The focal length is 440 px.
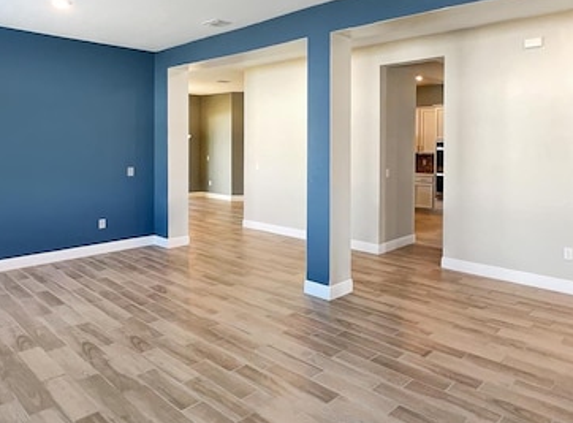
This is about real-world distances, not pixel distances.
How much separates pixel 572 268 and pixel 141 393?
13.0 feet

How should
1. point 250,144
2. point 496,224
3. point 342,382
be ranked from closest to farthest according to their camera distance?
1. point 342,382
2. point 496,224
3. point 250,144

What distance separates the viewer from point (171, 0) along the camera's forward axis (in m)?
4.03

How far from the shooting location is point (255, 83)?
7.74m

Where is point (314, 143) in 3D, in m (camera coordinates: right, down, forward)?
(0.29, -0.67, 4.24)

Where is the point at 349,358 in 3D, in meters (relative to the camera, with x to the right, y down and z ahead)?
(0.44, 1.00, 3.02)

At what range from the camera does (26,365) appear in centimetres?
309

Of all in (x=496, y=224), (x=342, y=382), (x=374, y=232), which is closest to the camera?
(x=342, y=382)

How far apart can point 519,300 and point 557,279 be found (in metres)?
0.59

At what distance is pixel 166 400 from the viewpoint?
2613mm

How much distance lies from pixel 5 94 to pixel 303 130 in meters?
3.92

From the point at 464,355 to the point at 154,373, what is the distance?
2.06 metres

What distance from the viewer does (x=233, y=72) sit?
8545 millimetres

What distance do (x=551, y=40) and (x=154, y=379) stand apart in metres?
4.54

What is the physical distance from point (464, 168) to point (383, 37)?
1.75 meters

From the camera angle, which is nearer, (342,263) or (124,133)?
(342,263)

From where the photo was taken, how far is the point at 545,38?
4.09m

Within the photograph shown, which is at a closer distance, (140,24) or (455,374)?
(455,374)

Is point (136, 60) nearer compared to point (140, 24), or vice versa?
point (140, 24)

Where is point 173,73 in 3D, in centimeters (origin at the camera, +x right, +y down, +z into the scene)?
(-158, -197, 629)

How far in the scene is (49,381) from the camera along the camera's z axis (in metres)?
2.87

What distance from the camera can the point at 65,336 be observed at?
11.6ft

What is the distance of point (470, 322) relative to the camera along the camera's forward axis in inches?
140
